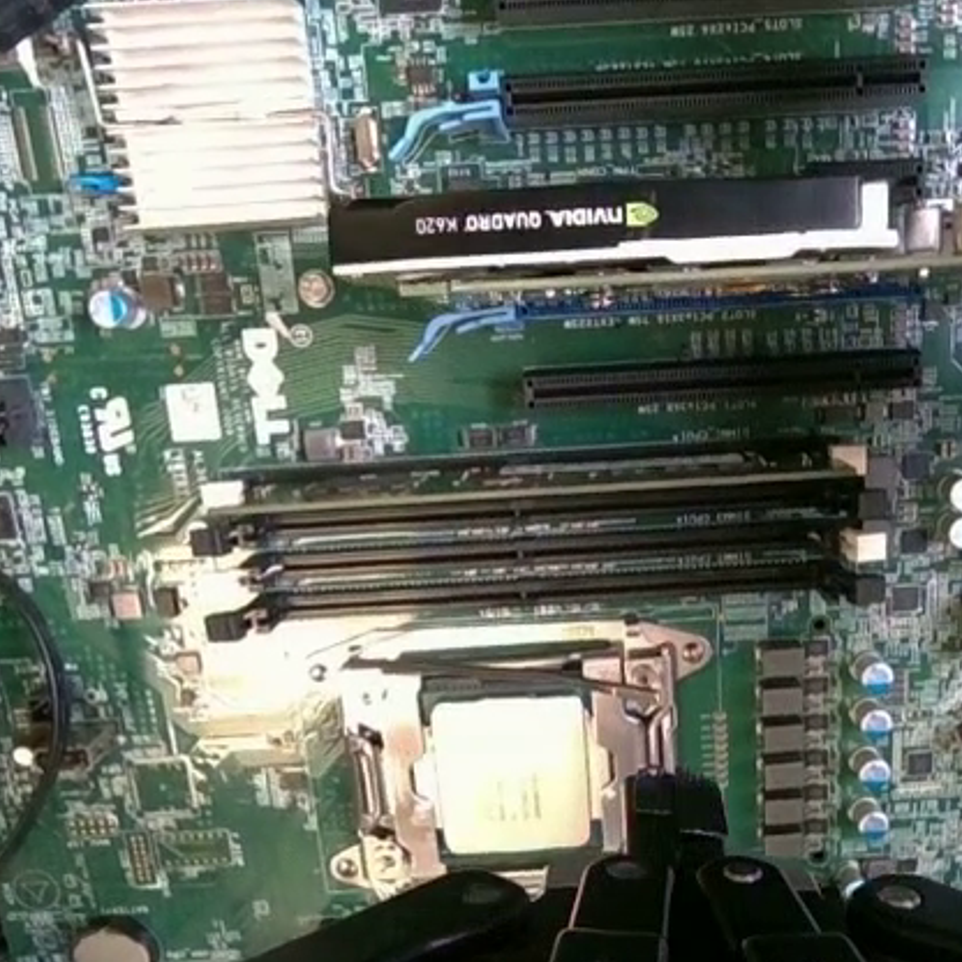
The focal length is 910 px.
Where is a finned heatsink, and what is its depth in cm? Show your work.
Location: (200, 79)
Edge pixels: (102, 119), (312, 105)
Size in pixels = √((312 - 102)² + (119 - 105)²) = 210 px
Real size ≈ 4.7 cm
Depth = focal length × real size / size in pixels = 910 × 4.7 / 210 = 20.4 cm
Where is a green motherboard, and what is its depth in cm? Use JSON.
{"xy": [77, 440], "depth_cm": 21.6}
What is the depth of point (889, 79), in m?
0.190
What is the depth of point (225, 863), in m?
0.245
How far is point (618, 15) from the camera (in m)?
0.192
